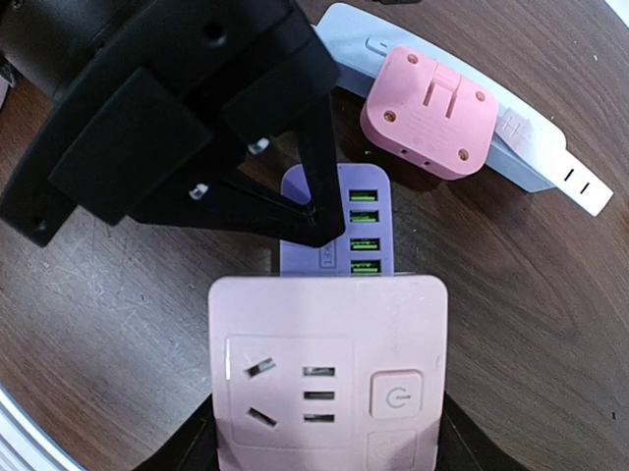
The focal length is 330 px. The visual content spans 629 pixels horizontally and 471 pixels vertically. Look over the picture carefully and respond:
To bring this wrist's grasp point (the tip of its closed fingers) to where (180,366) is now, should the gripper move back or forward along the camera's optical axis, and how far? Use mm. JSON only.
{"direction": "forward", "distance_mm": 68}

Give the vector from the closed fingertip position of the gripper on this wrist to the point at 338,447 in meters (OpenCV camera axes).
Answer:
(0.003, -0.001, -0.021)

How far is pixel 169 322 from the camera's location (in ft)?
0.532

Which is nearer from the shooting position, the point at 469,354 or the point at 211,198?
the point at 211,198

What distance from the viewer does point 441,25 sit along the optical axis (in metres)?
0.201

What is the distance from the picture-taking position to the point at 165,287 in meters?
0.164

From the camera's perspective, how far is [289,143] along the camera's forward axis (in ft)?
0.585

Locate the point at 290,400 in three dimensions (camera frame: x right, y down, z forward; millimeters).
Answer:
(-7, 40, 73)

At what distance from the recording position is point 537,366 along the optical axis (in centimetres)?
18.5

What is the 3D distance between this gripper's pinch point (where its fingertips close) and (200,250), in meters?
0.109

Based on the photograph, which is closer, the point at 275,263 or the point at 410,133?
the point at 410,133

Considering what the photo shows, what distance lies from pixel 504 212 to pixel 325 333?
0.557 ft

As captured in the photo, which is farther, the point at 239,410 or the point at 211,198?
the point at 211,198

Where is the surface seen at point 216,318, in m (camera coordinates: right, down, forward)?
(-0.024, 0.020, 0.075)

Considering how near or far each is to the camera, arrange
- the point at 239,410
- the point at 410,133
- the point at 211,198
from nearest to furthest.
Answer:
the point at 239,410
the point at 211,198
the point at 410,133

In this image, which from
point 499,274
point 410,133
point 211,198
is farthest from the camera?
point 499,274

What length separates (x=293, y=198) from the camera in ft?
0.462

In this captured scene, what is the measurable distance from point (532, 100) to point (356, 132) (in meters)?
0.149

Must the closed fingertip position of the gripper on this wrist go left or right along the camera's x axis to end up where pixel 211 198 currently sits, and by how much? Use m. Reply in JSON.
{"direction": "left", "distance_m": 0.035}

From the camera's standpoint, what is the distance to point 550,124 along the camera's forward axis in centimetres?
17.2

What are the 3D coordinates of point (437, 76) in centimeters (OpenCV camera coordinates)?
(5.9, -7.9, 14.7)

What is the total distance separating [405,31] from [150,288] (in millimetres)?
203

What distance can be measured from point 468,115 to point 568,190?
6.1 centimetres

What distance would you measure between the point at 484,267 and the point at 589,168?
142mm

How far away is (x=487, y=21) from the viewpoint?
0.208 m

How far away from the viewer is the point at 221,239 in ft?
0.557

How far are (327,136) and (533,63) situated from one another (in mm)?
238
